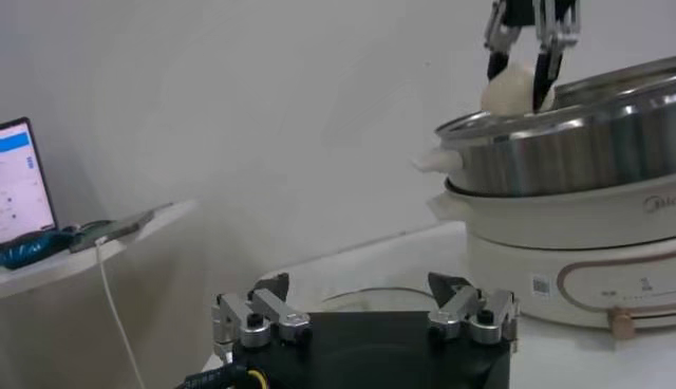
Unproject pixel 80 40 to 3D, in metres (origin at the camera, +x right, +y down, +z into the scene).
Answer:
(-0.550, -0.340, 0.737)

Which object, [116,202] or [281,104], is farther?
[116,202]

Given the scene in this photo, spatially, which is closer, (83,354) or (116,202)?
(116,202)

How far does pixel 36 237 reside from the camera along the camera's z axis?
1.539ft

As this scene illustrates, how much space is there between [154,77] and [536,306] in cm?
80.0

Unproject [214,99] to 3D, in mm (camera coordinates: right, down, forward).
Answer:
(-263, -213, 740)

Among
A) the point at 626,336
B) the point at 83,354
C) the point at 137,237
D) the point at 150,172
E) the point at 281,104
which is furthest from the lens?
the point at 83,354

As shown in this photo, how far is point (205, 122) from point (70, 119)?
317 mm

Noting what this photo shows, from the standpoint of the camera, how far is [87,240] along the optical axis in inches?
17.01

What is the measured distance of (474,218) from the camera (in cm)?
38.5

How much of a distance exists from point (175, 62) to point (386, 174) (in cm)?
50.3

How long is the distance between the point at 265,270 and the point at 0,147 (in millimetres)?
589

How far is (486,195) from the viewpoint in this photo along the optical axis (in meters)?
0.357

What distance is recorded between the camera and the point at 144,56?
733 mm

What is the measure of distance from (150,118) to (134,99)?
5.2 cm

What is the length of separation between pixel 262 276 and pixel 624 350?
0.671 metres

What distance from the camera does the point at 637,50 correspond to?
2.106ft

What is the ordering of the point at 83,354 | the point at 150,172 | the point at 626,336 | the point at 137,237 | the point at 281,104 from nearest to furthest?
the point at 626,336 → the point at 137,237 → the point at 281,104 → the point at 150,172 → the point at 83,354

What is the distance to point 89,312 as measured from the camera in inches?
34.58

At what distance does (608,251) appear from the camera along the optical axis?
0.980 feet

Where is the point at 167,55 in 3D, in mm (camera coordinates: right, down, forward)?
(-360, -304, 728)

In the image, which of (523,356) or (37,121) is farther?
(37,121)

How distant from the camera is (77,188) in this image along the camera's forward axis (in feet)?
2.660
